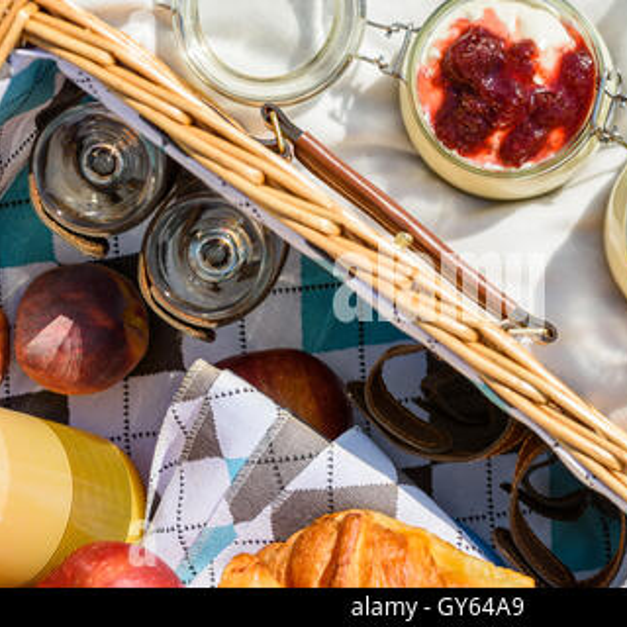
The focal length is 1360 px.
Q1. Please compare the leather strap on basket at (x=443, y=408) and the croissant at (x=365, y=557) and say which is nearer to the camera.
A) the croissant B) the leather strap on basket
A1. A) the croissant

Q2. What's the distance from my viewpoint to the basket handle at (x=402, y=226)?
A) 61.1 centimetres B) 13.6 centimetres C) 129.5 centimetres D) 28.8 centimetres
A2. A) 61.1 centimetres

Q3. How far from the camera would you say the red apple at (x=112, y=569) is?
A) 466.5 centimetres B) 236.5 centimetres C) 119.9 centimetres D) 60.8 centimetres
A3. D) 60.8 centimetres

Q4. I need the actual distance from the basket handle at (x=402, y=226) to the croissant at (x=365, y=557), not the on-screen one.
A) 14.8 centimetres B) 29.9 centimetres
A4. A) 14.8 centimetres

